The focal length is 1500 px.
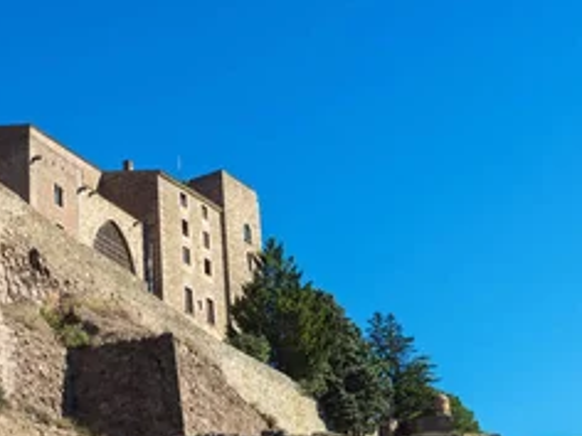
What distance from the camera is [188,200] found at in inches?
2337

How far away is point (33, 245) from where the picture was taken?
28853 mm

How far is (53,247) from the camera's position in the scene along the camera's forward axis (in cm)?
2977

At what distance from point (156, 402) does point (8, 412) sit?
5519 millimetres

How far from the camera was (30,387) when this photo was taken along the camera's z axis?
2382 centimetres

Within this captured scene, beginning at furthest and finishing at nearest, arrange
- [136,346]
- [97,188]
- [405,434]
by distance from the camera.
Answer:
[97,188] > [136,346] > [405,434]

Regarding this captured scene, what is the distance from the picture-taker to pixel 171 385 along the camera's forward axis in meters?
24.6

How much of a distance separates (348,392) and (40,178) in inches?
571

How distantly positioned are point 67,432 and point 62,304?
845 cm

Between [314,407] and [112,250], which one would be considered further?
[112,250]

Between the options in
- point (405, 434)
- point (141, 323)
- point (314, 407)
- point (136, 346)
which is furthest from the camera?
point (314, 407)

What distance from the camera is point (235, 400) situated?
2730cm

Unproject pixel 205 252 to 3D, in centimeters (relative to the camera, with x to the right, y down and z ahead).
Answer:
(-334, 136, 5876)

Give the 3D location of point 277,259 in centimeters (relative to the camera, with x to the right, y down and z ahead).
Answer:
(-52, 158, 5649)

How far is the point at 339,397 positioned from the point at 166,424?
53.7 feet

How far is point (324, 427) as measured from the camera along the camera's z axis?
38.3 metres

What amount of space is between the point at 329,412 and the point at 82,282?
11.7 m

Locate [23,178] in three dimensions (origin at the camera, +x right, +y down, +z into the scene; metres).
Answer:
(-8.84, -1.30, 48.96)

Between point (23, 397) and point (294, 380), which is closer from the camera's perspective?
point (23, 397)

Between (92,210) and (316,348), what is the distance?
12.8 meters

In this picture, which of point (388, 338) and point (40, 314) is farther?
point (388, 338)

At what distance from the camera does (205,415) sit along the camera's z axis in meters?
25.5

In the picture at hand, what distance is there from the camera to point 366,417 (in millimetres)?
39862
